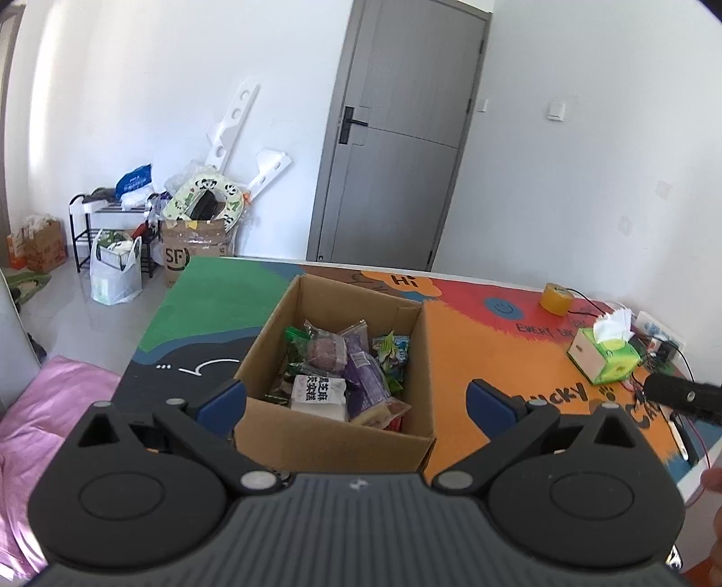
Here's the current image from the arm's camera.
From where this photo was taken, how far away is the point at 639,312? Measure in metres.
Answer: Approximately 0.755 m.
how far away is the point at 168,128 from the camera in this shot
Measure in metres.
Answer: Somewhere near 1.547 m.
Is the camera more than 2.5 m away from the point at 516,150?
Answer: No
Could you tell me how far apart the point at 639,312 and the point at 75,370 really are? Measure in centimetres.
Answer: roughly 154.2 cm
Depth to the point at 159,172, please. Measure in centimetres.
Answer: About 166.5 cm.
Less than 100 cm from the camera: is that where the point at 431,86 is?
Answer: No
